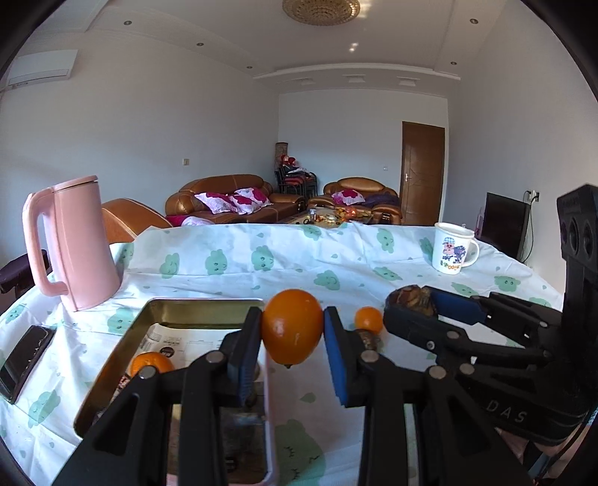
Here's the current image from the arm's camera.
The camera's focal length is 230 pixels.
Q1. What's the depth of the white cartoon mug near (453, 249) in this frame?
[a] 392 mm
[b] 241 mm
[c] 636 mm
[d] 1033 mm
A1. a

Q2. Which lies at the greater depth: the open tin box near (123, 348) or the green-patterned cloth near (262, 258)?
[a] the green-patterned cloth
[b] the open tin box
A2. a

Q3. How far is the surface at (261, 328) from me, looking through this camera?
[a] 77 mm
[b] 110 mm
A3. b

Q4. What distance separates the surface at (108, 343) from the camera?
[a] 203 mm
[b] 326 mm
[c] 79 mm
[d] 126 mm
A4. a

Q5. i need the depth for the surface at (262, 323)
[a] 110 mm
[b] 58 mm
A5. a

